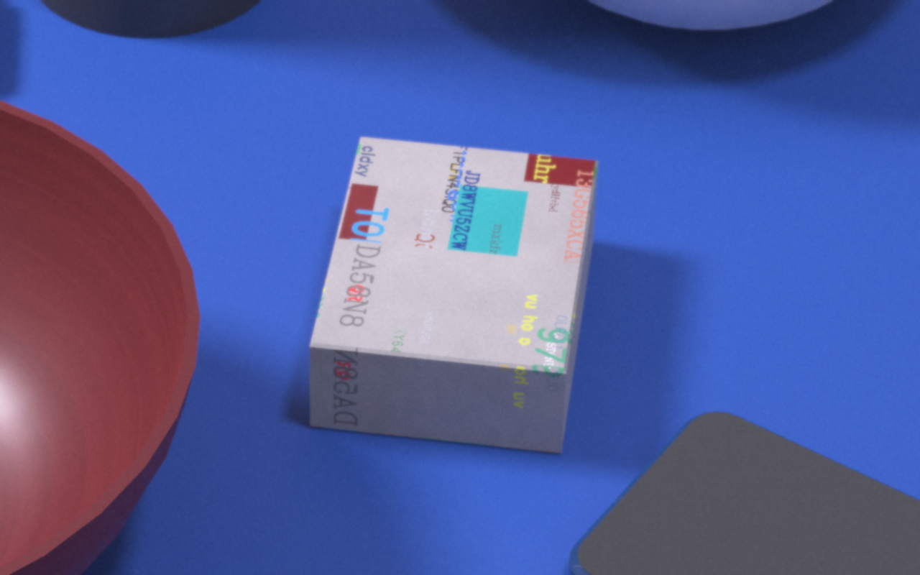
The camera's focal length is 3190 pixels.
What's the camera depth reading for the box at (x=455, y=295) (mm)?

809 mm

Looking at this photo, what's the depth of point (x=423, y=188) (mm)?

841 mm

I'm checking: point (x=364, y=371) further than 400 mm from the camera?

yep

How far back from the lens is point (x=118, y=241) (mm)?

791 mm

Is it point (x=608, y=1) or point (x=39, y=435) that's closer to the camera?

point (x=39, y=435)

